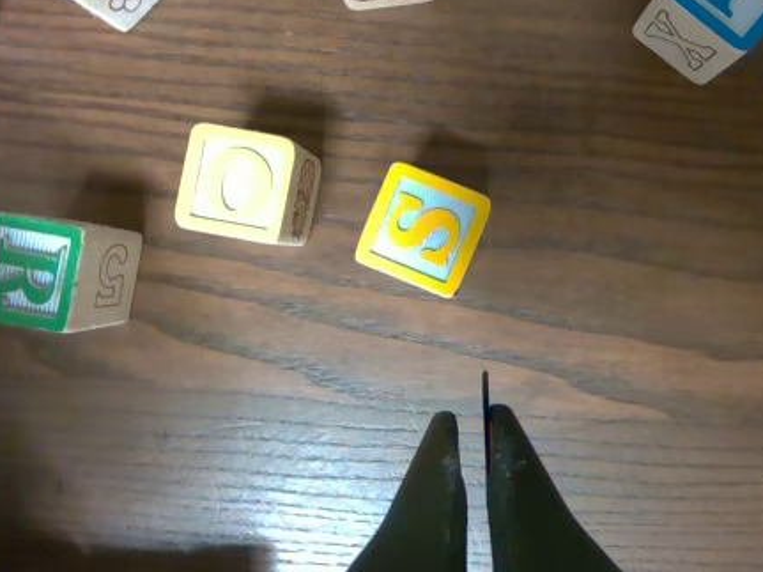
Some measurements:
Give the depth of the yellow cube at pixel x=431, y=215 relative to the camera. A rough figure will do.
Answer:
approximately 16 centimeters
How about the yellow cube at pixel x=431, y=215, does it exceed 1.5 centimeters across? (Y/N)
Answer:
Y
